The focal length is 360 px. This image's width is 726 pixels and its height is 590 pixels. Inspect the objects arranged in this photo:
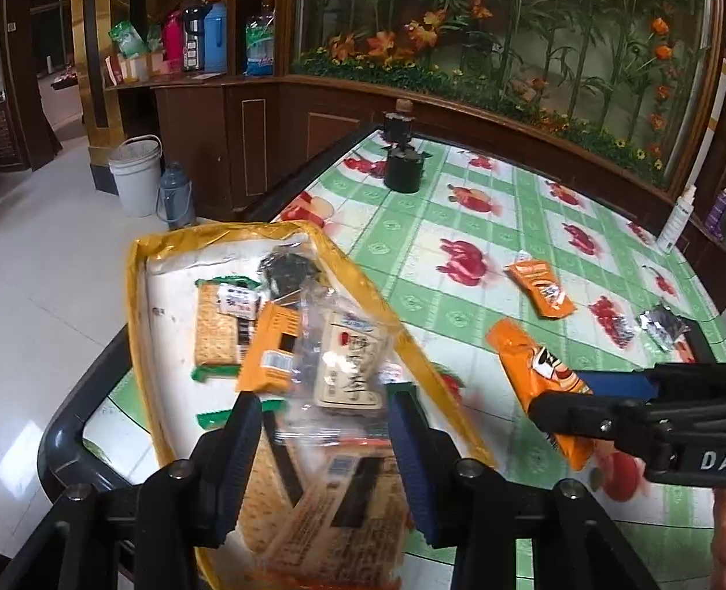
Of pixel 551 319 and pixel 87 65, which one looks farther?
pixel 87 65

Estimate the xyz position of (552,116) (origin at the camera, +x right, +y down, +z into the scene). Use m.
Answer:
(0.782, -0.716, 1.161)

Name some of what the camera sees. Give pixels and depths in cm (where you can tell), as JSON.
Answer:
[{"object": "yellow tray", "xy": [137, 289], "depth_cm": 23.4}, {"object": "silver packet", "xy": [666, 326]}, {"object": "clear cracker packet", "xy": [334, 520]}, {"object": "white bucket", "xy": [134, 176], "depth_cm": 150.2}]

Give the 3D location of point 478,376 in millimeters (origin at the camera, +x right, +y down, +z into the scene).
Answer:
(103, 71, 296)

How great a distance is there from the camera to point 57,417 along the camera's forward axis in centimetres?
19.3

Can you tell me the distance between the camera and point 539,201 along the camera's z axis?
0.607 meters

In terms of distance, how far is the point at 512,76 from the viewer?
1.137 metres

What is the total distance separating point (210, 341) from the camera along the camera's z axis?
0.244 metres

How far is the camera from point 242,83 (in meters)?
1.235

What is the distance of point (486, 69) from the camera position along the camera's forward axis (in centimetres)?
115.1

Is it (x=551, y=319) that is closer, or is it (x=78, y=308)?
(x=551, y=319)

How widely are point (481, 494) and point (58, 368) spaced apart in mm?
1493

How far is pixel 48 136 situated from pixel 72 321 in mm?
2742

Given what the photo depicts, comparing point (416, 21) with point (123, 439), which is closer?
point (123, 439)

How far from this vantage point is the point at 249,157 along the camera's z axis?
1.503m

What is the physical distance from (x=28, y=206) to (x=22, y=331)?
146.9 cm

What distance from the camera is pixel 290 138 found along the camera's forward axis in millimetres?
1486

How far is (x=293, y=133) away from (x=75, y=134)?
3.260m
